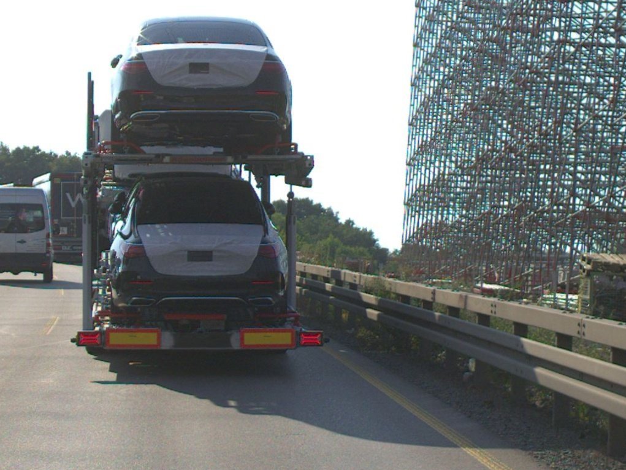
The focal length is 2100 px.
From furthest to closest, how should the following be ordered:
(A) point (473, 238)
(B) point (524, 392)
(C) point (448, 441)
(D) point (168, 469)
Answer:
(A) point (473, 238), (B) point (524, 392), (C) point (448, 441), (D) point (168, 469)

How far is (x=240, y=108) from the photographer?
2097 cm

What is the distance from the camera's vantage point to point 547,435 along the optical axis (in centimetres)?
1583

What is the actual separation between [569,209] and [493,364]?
34927 mm

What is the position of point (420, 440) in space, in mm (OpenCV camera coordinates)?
(776, 1480, 15232)

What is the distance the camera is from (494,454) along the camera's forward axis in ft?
47.1

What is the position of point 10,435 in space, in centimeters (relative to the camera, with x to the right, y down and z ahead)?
(-222, 146, 1531)

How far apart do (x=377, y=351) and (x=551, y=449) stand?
11540 mm

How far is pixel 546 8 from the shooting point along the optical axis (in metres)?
60.1

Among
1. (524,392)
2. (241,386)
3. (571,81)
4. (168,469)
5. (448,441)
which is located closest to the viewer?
(168,469)

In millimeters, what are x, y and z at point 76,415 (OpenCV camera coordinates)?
(-1919, 1450, 16985)

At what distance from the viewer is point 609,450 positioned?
14912 mm

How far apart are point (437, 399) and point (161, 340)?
11.1ft

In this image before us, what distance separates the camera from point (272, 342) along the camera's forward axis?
2118cm

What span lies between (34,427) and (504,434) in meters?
3.55

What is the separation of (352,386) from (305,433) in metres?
4.97

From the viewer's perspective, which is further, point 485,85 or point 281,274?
point 485,85

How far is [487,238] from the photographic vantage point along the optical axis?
72.6 metres

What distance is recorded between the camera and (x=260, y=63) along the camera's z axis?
2094 cm

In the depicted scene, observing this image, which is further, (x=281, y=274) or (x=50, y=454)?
(x=281, y=274)

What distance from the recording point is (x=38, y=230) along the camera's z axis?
2239 inches

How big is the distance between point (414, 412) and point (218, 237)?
160 inches

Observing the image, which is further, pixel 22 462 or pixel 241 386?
pixel 241 386
